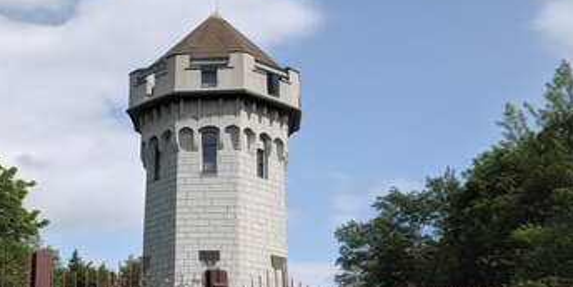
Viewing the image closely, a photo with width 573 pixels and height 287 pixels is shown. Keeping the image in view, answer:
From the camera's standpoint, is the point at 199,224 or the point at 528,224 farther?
the point at 528,224

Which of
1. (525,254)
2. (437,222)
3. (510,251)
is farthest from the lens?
(437,222)

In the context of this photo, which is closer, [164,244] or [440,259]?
[164,244]

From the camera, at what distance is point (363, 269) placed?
2003 inches

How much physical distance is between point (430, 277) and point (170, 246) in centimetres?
2166

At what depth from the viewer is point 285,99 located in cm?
2993

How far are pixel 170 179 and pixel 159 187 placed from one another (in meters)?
0.82

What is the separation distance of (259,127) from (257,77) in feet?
5.76

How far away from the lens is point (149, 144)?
29272 millimetres

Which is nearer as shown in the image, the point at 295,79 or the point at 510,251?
the point at 295,79

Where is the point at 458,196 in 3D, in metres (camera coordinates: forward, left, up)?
(45.19, -9.24, -2.85)

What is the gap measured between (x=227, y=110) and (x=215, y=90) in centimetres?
80

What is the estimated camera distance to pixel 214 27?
3171 cm

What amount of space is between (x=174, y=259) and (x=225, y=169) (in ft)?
11.5

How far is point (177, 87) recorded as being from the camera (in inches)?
1099

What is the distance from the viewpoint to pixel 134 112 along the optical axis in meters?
30.1

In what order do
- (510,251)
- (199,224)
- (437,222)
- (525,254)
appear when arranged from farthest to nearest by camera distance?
(437,222)
(510,251)
(525,254)
(199,224)

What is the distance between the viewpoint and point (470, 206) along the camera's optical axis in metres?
44.0

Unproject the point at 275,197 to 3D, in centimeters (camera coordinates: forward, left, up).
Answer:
(2890, 40, -192)

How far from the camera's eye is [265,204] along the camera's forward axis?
28.3m

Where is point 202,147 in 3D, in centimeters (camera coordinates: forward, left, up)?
(2781, 290, -14)

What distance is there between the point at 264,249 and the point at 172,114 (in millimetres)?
5677

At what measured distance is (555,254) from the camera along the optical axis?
2901cm
